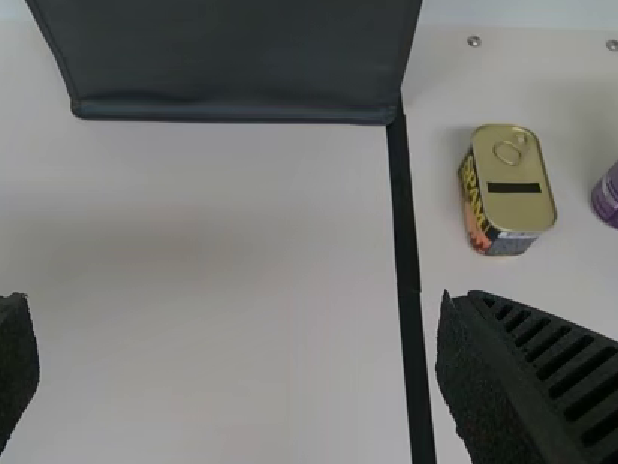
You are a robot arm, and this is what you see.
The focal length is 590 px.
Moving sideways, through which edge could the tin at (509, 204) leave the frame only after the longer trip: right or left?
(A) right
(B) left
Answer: B
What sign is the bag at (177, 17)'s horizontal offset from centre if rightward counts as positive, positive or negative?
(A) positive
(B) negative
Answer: B
